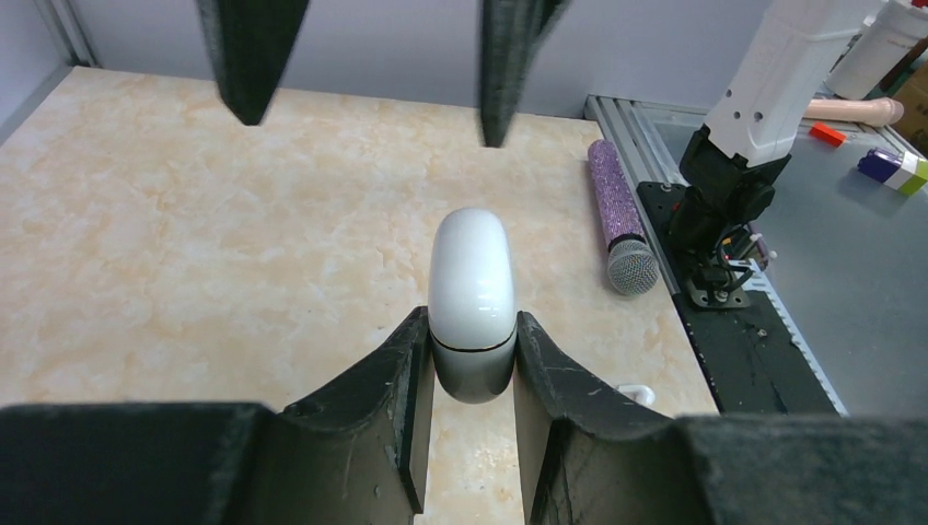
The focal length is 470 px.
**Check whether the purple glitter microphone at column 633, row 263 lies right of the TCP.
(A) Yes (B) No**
A

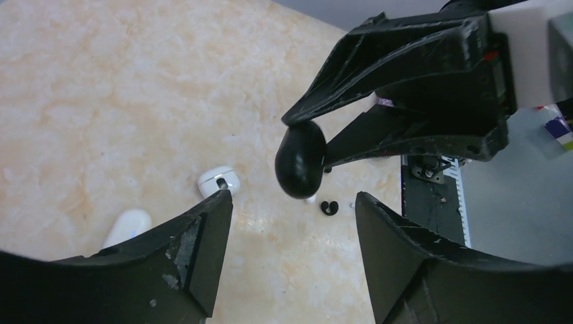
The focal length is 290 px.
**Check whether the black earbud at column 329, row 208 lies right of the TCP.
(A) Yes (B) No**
A

